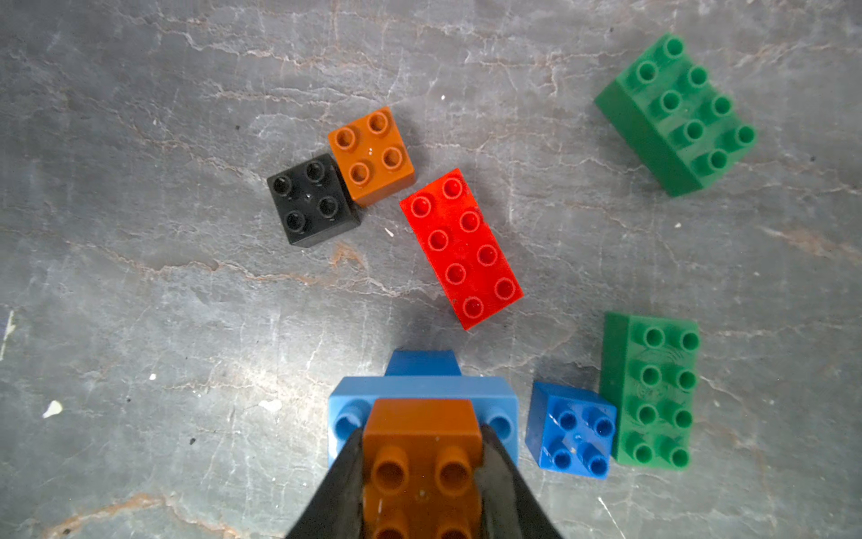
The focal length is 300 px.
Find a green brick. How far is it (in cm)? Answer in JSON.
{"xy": [678, 122], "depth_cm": 13.8}
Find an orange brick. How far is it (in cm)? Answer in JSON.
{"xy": [369, 150], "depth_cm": 13.9}
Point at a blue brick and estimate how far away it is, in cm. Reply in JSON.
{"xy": [573, 418], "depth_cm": 13.6}
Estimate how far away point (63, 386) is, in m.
0.16
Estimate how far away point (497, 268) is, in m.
0.14
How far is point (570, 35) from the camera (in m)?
0.16
